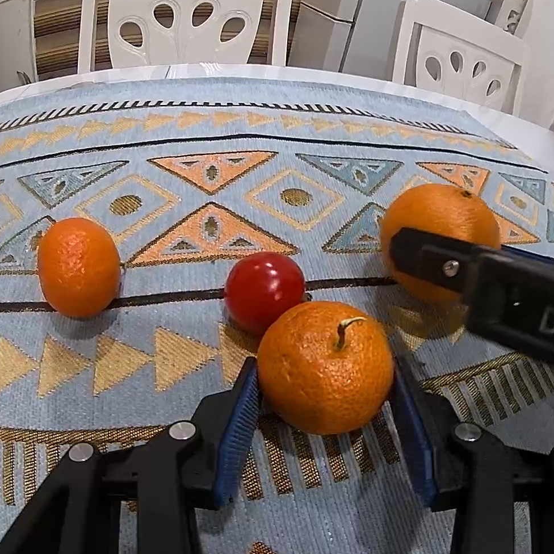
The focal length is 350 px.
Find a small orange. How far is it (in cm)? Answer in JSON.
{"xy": [324, 360], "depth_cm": 10.0}
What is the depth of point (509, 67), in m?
0.610
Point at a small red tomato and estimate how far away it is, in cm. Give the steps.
Pixel: (264, 285)
Opposite edges: (229, 314), (294, 261)
Size in pixels = √((294 - 229)² + (314 - 261)²) = 84 px
Physical size ≈ 3.2 cm
Distance from the camera = focal length × physical size / size in pixels = 350 × 3.2 / 84 = 13.3 cm
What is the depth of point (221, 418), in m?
0.084
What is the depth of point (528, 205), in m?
0.276
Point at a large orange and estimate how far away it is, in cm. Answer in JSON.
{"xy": [450, 211], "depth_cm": 13.6}
